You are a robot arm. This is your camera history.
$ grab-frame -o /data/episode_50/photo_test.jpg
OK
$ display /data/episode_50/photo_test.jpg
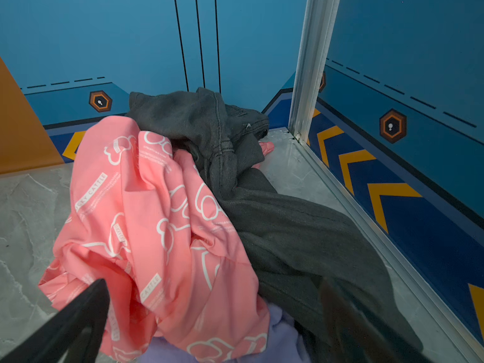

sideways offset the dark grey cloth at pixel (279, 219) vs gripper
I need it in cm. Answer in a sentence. The left/right displacement of the dark grey cloth at pixel (279, 219) relative to the tool tip is 6.7 cm to the right.
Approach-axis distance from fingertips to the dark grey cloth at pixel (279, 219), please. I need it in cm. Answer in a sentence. Moving straight along its axis, the tool tip reaches the level of the dark grey cloth at pixel (279, 219) after 10.4 cm.
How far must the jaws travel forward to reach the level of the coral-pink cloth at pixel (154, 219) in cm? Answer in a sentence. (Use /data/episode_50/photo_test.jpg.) The remaining forward travel before the fingers are even with the coral-pink cloth at pixel (154, 219) is 7.0 cm.
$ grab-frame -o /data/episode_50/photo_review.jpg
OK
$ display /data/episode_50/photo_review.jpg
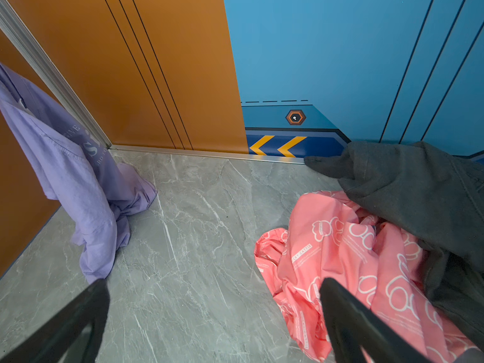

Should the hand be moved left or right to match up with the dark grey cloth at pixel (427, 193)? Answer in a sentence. Measured against the claw, the dark grey cloth at pixel (427, 193) lies right.
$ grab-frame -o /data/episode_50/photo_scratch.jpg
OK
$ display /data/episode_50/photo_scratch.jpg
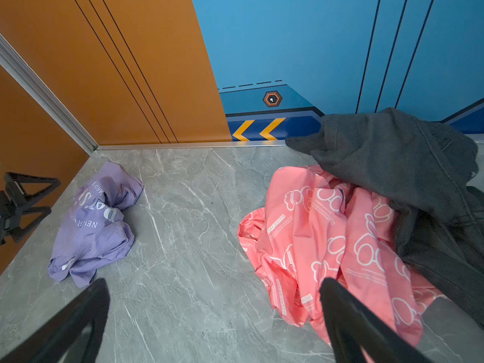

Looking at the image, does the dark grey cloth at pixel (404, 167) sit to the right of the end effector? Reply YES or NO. YES
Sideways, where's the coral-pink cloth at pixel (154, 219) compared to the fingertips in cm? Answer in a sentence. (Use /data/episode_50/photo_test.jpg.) The side-to-side move that centers the gripper on the coral-pink cloth at pixel (154, 219) is 4.5 cm to the left.
